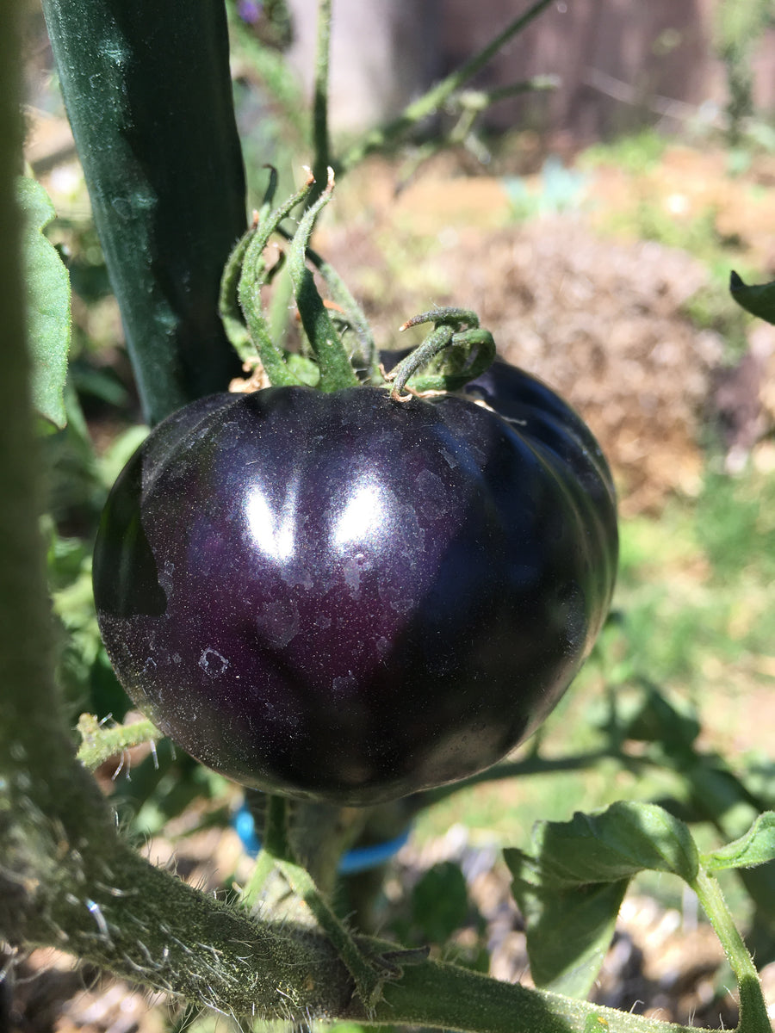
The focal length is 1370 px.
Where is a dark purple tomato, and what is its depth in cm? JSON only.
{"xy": [358, 582], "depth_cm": 18.8}
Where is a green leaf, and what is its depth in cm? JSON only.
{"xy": [43, 303], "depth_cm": 19.3}
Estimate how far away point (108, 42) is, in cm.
20.7
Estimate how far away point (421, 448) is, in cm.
19.7
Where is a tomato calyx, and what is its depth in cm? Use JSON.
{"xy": [332, 318], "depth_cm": 23.4}
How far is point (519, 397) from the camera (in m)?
0.242
